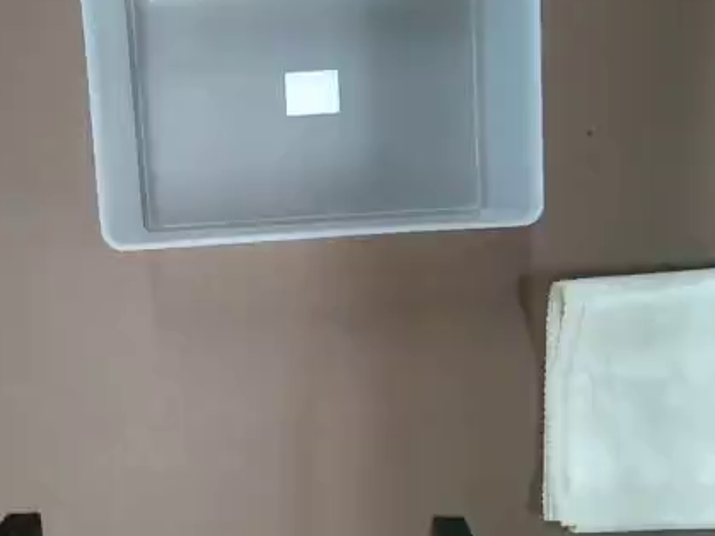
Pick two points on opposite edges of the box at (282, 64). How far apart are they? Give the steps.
Physical size ~ 32.3 cm
Edges: (89, 76), (539, 49)
Size in pixels = sqrt((539 - 89)**2 + (76 - 49)**2) = 451 px
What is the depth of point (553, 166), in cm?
57.2
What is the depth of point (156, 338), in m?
0.59
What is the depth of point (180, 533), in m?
0.61
